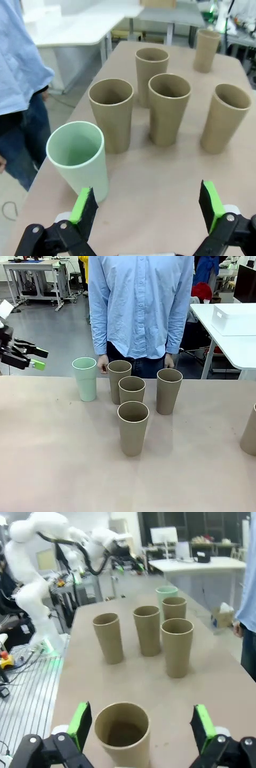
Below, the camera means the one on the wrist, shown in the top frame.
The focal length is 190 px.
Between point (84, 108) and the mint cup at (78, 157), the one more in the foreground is the mint cup at (78, 157).
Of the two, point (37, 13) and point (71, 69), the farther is point (71, 69).
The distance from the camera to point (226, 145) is 46.1 cm.
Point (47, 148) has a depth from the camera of 26.6 cm.
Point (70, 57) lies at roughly 208.4 cm from the camera.
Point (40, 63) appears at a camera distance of 53.5 cm.
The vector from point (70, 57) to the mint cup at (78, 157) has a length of 203.9 cm.
